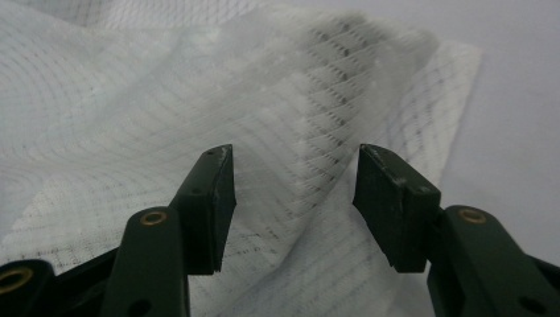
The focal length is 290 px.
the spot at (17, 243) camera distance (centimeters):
11.7
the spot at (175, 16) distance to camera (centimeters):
18.1
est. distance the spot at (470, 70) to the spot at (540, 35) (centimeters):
3.5
